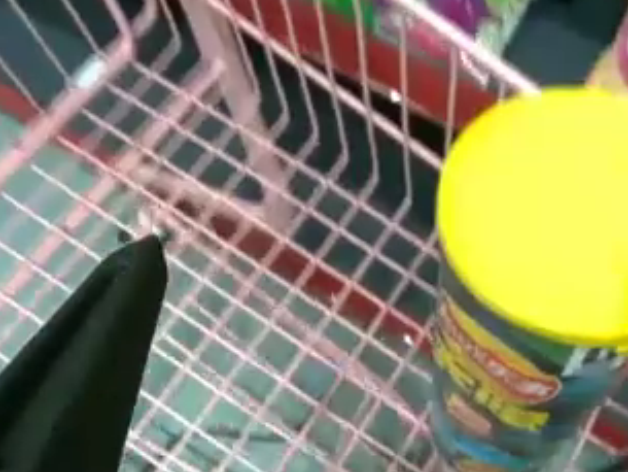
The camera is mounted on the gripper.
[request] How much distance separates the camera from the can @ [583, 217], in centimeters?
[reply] around 15.1 centimeters
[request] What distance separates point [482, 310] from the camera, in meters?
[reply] around 0.156 meters
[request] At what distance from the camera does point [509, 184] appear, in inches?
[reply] around 6.2 inches
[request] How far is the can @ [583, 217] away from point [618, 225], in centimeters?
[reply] around 0.8 centimeters
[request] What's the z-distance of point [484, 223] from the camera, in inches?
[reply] around 6.1 inches
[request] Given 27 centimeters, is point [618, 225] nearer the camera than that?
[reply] yes
